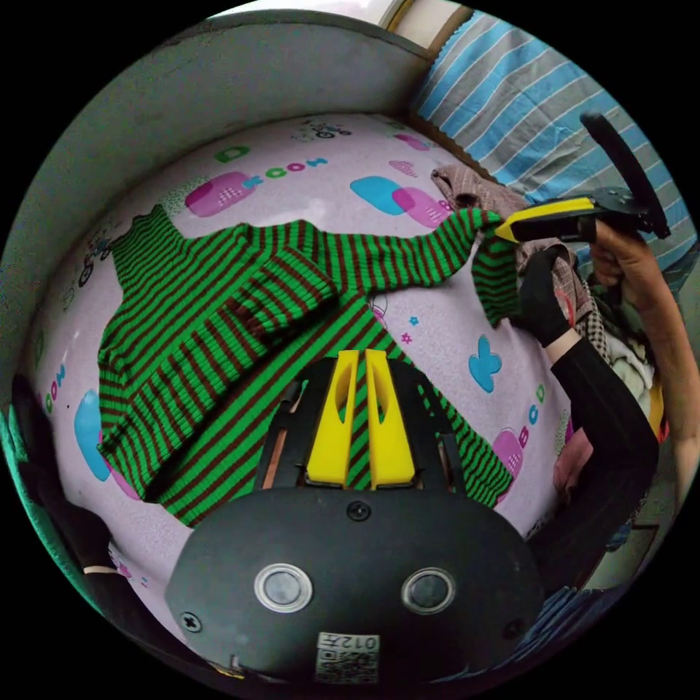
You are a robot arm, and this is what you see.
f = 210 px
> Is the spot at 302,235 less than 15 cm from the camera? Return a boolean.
false
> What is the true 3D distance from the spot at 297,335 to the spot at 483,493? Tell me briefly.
Between the spot at 297,335 and the spot at 483,493, the distance is 33.0 cm.
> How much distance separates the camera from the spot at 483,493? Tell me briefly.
The range from the camera to the spot at 483,493 is 22.0 cm.
